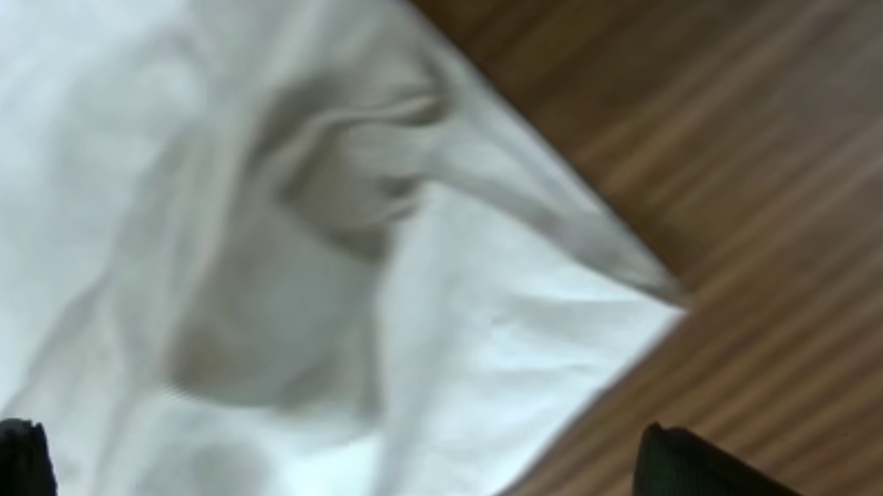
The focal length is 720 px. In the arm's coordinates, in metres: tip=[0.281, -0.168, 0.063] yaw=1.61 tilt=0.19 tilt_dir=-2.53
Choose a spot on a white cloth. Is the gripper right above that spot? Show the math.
White cloth: at (90, 181)
Spot straight below the gripper: (377, 259)
Offset right in the image ≈ -0.067 m
Offset up in the image ≈ 0.016 m
Image right, in the arm's axes = (cos(yaw), sin(yaw)) = (cos(1.61), sin(1.61)) = (-0.039, 0.999)
Image up, in the arm's axes = (-sin(yaw), cos(yaw)) = (-0.999, -0.039)
Move = offset right × image right + offset up × image up = -0.067 × (-0.039, 0.999) + 0.016 × (-0.999, -0.039) = (-0.013, -0.068) m
Goal = tip + move = (0.281, -0.168) + (-0.013, -0.068) = (0.268, -0.236) m
Distance to move = √((-0.013)² + (-0.068)²) = 0.069 m
Lined up (within 0.02 m)? 0.069 ≥ 0.02, so no
